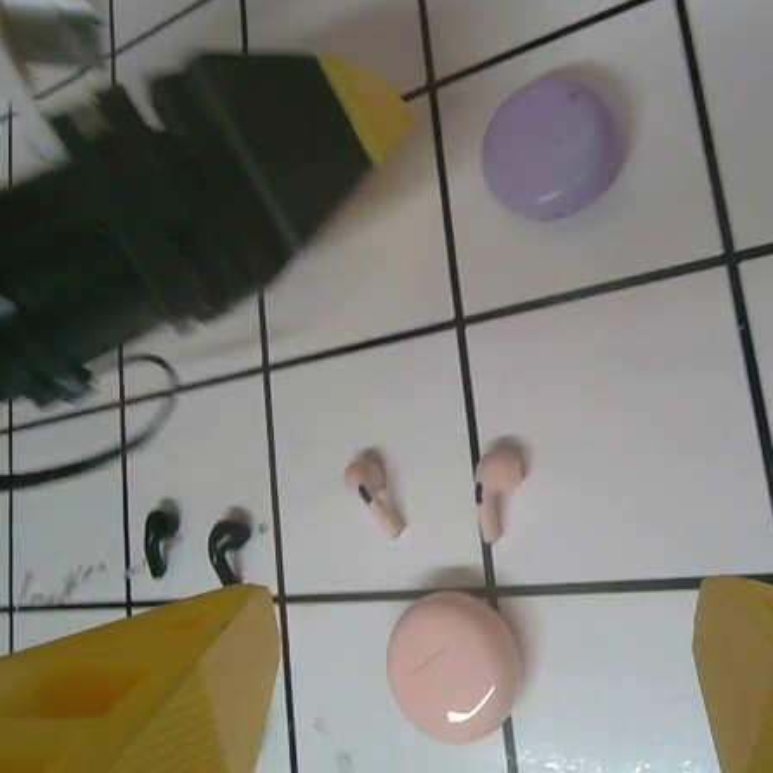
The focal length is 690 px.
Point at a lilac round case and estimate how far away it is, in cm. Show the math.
Position in the image: (552, 153)
Edges: (484, 170), (614, 126)
Size in pixels = sqrt((614 - 484)**2 + (170 - 126)**2) = 137 px
Actual size ~ 4.7 cm
Depth = focal length * actual size / size in pixels = 690 * 4.7 / 137 = 23.7 cm
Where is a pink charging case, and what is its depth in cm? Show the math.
Position in the image: (456, 668)
Edges: (420, 600), (487, 733)
Size in pixels = sqrt((487 - 420)**2 + (733 - 600)**2) = 149 px
Actual size ~ 4.9 cm
Depth = focal length * actual size / size in pixels = 690 * 4.9 / 149 = 22.7 cm
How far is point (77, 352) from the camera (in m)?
0.19
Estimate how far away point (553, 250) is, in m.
0.25
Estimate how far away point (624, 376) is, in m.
0.23
